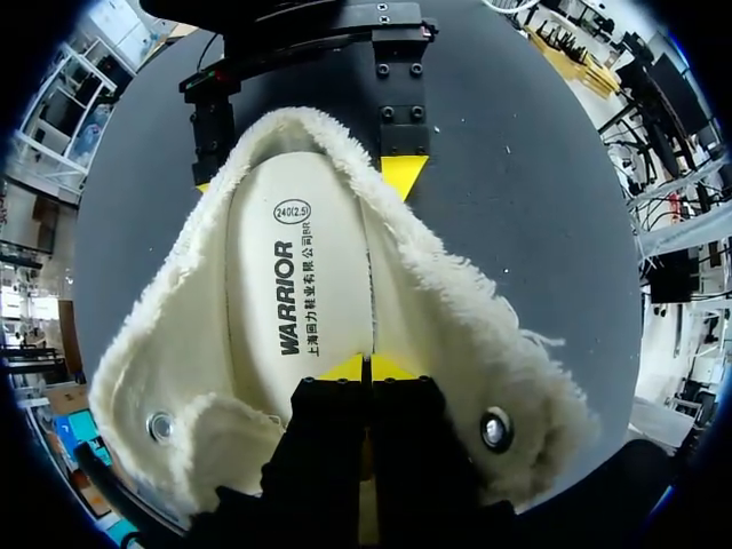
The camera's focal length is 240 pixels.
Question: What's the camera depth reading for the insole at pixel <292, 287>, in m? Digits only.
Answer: 0.100

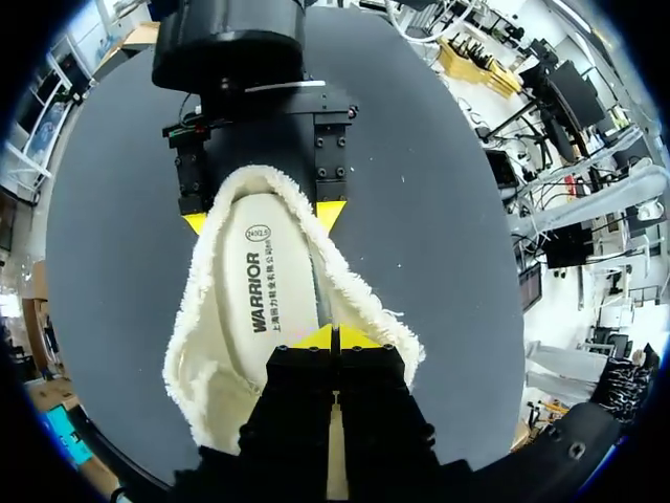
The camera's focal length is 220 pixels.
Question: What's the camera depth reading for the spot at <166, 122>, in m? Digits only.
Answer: 0.165

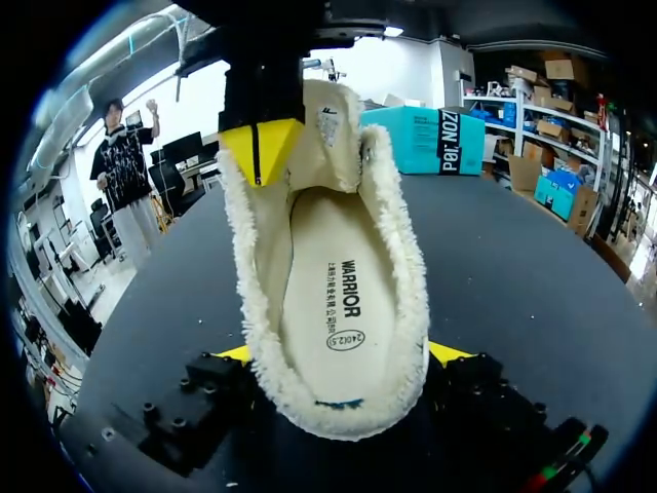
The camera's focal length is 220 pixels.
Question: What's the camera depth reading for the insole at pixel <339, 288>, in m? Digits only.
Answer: 0.119

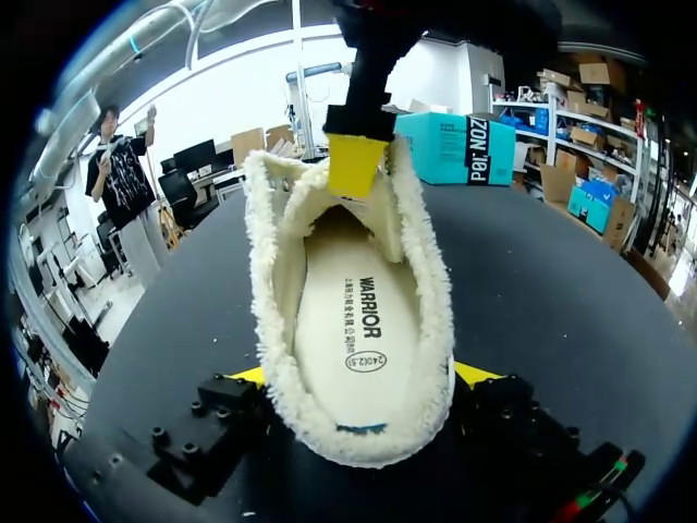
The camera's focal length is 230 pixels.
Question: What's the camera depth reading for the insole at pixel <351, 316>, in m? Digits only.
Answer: 0.109

